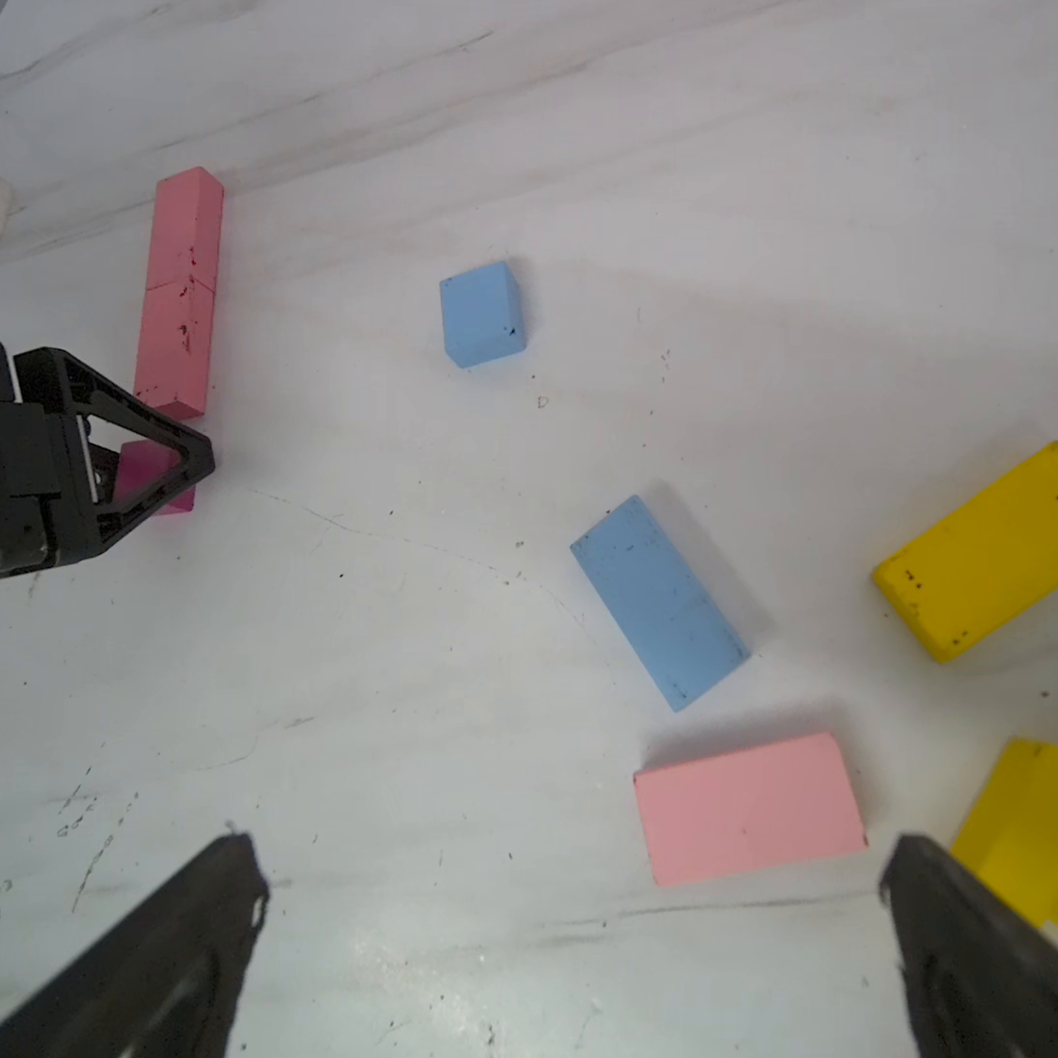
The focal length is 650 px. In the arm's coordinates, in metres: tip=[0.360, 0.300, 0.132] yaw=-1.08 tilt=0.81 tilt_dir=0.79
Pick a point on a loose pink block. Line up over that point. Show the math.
Loose pink block: at (748, 808)
Going straight down, the gripper lands at: (670, 805)
Offset right in the image ≈ 0.023 m
Offset up in the image ≈ 0.000 m
Image right, in the arm's axes = (cos(yaw), sin(yaw)) = (cos(-1.08), sin(-1.08)) = (0.471, -0.882)
Image up, in the arm's axes = (-sin(yaw), cos(yaw)) = (0.882, 0.471)
Move = offset right × image right + offset up × image up = 0.023 × (0.471, -0.882) + 0.000 × (0.882, 0.471) = (0.011, -0.020) m
New position = tip + move = (0.360, 0.300) + (0.011, -0.020) = (0.371, 0.280) m
Length of the move = √(0.011² + (-0.020)²) = 0.023 m
Lined up already (within 0.02 m)? 0.023 ≥ 0.02, so no
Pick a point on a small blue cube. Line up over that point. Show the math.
Small blue cube: at (479, 314)
Going straight down, the gripper lands at: (670, 805)
Offset right in the image ≈ -0.066 m
Offset up in the image ≈ 0.163 m
Image right, in the arm's axes = (cos(yaw), sin(yaw)) = (cos(-1.08), sin(-1.08)) = (0.471, -0.882)
Image up, in the arm's axes = (-sin(yaw), cos(yaw)) = (0.882, 0.471)
Move = offset right × image right + offset up × image up = -0.066 × (0.471, -0.882) + 0.163 × (0.882, 0.471) = (0.113, 0.135) m
New position = tip + move = (0.360, 0.300) + (0.113, 0.135) = (0.473, 0.435) m
Length of the move = √(0.113² + 0.135²) = 0.176 m
Lined up already (within 0.02 m)? 0.176 ≥ 0.02, so no
